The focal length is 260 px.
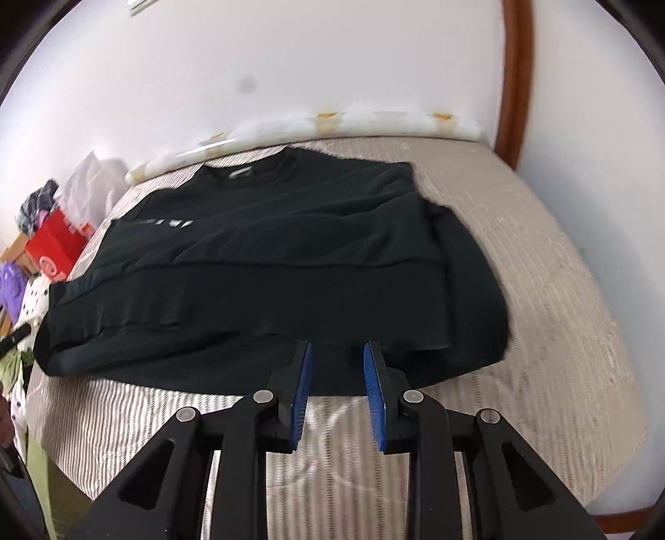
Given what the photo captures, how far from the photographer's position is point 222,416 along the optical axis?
0.068 m

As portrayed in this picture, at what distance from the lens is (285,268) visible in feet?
0.634

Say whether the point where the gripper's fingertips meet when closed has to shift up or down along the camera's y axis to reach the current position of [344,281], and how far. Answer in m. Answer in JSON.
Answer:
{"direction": "up", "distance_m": 0.034}

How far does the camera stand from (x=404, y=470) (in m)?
0.125

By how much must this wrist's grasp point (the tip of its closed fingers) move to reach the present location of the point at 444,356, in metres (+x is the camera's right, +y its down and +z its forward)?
(0.068, 0.015, 0.020)

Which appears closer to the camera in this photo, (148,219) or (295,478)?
(295,478)

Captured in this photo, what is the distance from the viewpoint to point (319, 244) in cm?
20.6

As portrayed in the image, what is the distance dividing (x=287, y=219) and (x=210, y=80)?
0.494 meters

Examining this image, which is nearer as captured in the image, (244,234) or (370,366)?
(370,366)

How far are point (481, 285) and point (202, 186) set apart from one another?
413 mm

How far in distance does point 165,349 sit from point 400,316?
0.190 meters

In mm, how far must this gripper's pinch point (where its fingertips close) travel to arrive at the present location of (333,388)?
47

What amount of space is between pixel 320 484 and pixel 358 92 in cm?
64.0

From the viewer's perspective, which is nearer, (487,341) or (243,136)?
(487,341)

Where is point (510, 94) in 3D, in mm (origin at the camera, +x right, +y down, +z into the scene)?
(418, -441, 386)

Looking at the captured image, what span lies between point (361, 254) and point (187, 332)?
6.09 inches

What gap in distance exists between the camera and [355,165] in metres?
0.347

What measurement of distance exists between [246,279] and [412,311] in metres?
0.125

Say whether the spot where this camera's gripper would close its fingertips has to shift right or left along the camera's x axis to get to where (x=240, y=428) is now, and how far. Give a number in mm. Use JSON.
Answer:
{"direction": "left", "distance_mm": 29}

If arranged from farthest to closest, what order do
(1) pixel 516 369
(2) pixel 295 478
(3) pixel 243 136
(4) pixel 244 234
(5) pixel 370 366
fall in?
(3) pixel 243 136 > (4) pixel 244 234 > (1) pixel 516 369 > (2) pixel 295 478 > (5) pixel 370 366

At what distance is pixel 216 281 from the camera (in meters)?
0.188

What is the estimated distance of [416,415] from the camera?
0.068 m

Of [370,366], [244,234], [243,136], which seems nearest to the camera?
[370,366]

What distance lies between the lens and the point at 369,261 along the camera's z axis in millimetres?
195

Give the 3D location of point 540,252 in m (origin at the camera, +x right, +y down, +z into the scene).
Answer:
(0.249, -0.030, 0.237)

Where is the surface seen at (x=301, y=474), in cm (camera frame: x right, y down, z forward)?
(-2.4, 13.1, 12.9)

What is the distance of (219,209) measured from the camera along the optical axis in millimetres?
310
